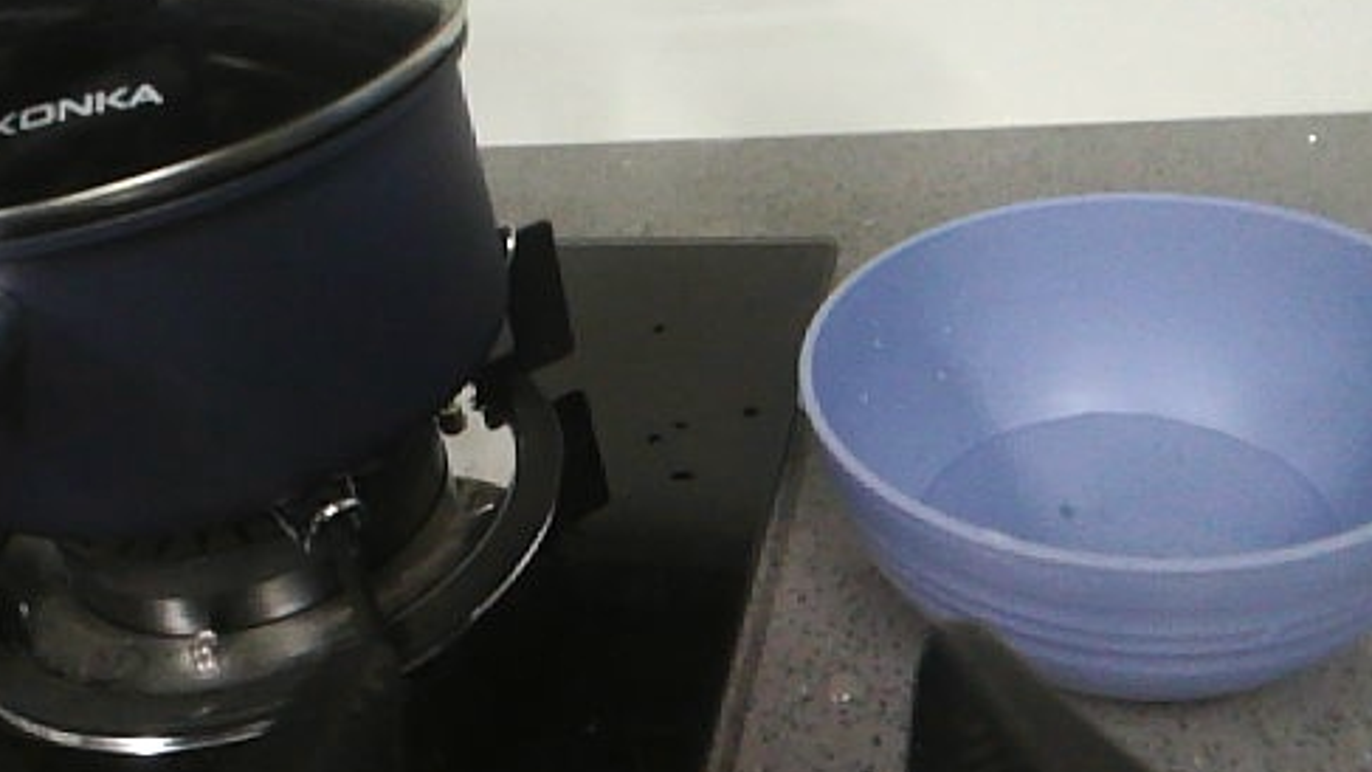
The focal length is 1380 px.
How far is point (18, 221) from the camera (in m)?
0.267
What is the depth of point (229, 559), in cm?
35.6
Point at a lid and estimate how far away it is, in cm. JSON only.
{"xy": [142, 105], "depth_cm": 29.3}
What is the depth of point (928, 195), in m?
0.537
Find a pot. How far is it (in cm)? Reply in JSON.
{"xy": [150, 266], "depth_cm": 27.9}
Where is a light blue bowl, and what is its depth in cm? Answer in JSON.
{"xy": [1156, 435], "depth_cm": 37.9}
